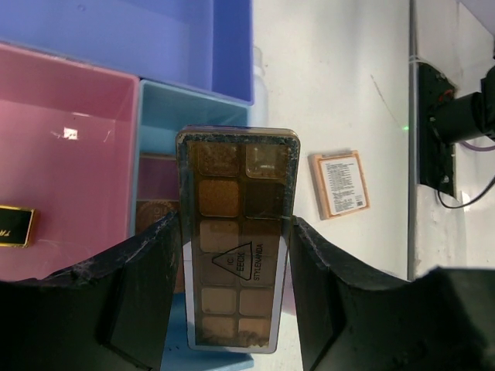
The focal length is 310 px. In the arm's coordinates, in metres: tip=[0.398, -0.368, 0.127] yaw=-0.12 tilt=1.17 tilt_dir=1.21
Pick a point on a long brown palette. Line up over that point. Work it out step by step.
Long brown palette: at (236, 239)
Where the gripper would land: (235, 222)
Gap right in the image ≈ -0.004 m
Gap up in the image ≈ -0.010 m
Image right, in the arm's axes = (cos(yaw), sin(yaw)) = (cos(-0.12), sin(-0.12)) = (0.993, -0.120)
Image up, in the arm's axes = (-sin(yaw), cos(yaw)) = (0.120, 0.993)
Move = gap right × image right + gap up × image up = -0.004 × (0.993, -0.120) + (-0.010) × (0.120, 0.993) = (-0.005, -0.009) m
New position = tip + move = (0.398, -0.368) + (-0.005, -0.009) = (0.393, -0.377) m
Length of the move = √((-0.005)² + (-0.009)²) = 0.010 m
Lined up before the move (within 0.02 m)? 0.010 < 0.02, so yes
